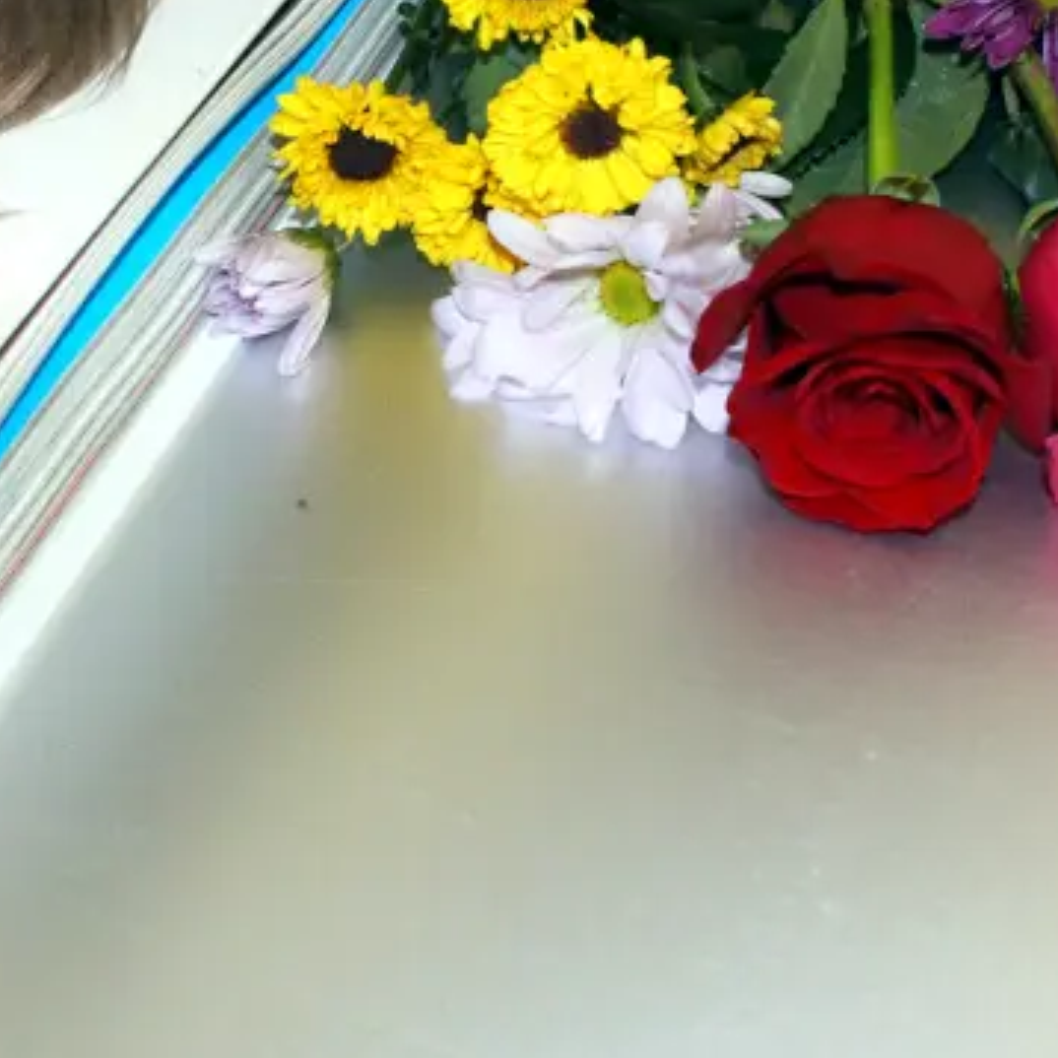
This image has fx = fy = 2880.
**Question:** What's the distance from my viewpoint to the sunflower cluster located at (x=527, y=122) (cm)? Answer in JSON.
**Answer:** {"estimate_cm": 54.0}

